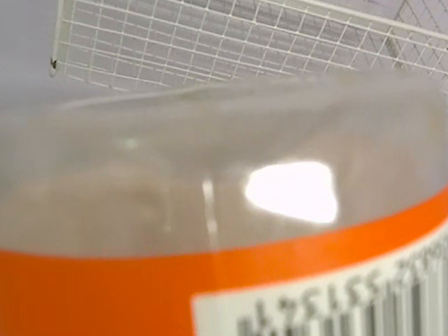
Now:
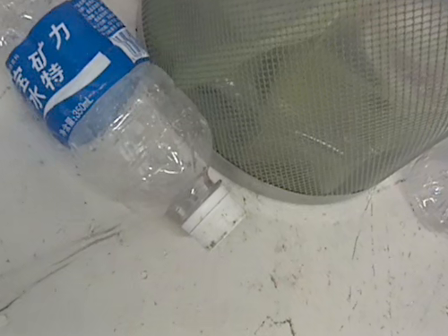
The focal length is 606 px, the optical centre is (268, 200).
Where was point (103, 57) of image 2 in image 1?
out of view
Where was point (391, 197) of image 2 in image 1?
out of view
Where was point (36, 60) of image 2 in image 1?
out of view
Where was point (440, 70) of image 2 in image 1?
out of view
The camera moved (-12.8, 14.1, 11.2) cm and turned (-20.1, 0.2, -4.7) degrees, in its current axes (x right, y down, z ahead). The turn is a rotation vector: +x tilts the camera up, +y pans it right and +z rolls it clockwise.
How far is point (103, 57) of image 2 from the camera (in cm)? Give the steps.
Match in image 1: out of view, so can't triangulate
Depth by eye ≈ 30.5 cm
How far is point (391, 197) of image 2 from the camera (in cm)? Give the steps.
Match in image 1: out of view, so can't triangulate
Depth by eye ≈ 43.6 cm
